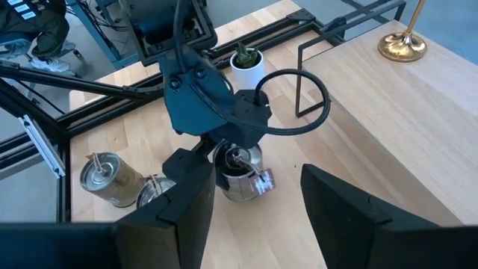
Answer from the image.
Question: Must the jaws be moved left so they line up with the gold holder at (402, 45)? Yes or no?
Answer: no

Question: how far in front of the tool tip is the gold holder, along the approach
Measure in inches. No need to be exact. Just the number.
Answer: 12

